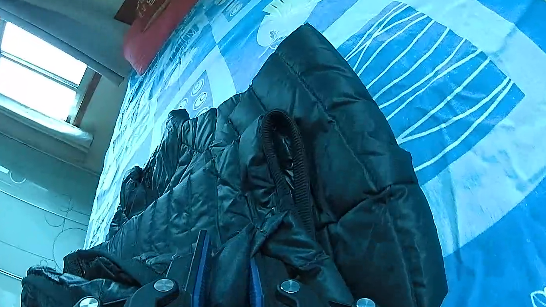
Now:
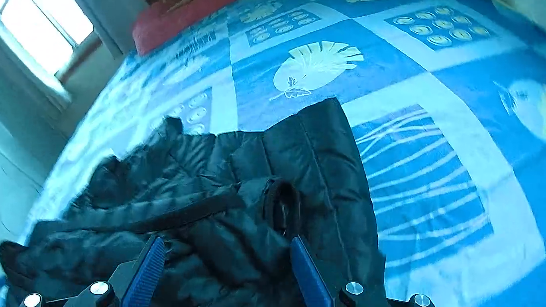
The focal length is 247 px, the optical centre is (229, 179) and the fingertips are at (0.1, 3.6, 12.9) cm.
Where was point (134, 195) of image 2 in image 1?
[160, 193]
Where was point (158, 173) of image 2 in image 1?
[175, 164]
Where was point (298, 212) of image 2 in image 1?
[297, 136]
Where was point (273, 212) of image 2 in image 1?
[273, 148]
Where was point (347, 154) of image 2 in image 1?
[332, 64]
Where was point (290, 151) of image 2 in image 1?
[277, 86]
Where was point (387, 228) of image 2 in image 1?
[406, 129]
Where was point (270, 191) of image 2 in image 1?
[263, 126]
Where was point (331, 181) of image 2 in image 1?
[322, 94]
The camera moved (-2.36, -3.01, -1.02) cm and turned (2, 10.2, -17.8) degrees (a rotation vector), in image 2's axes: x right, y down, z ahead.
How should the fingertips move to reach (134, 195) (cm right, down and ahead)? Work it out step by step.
Match in image 1: (160, 193)
Lens distortion: too large to triangulate
Depth ≈ 30.5 cm
Right of the camera ≈ -12.4 cm
Down from the camera ≈ 2.0 cm
Offset = (right, down, depth) - fingertips = (-12.4, 2.0, 30.5) - (0.1, 3.6, 12.9) = (-12.5, -1.6, 17.6) cm
Between the fingers? no
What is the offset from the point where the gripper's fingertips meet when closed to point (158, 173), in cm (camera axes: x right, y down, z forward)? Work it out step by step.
Match in image 1: (175, 164)
Lens distortion: small
With the camera's turn undone = (175, 164) rotated by (-2, -10.2, 17.8) degrees = (134, 148)
Parallax in y = 148 - 173 = -25 px
Pixels from centre = 148 - 179 = -31 px
Depth = (focal length × move down - pixels from centre × move ahead) / parallax = (247 × (-3.01) - (-31) × (-1.02)) / (-25) = (-743.47 - 31.62) / (-25) = -775.09 / (-25) = 31.0 cm
Right of the camera ≈ -9.2 cm
Down from the camera ≈ -0.8 cm
Offset = (right, down, depth) - fingertips = (-9.2, -0.8, 31.0) - (0.1, 3.6, 12.9) = (-9.3, -4.4, 18.1) cm
Between the fingers? no
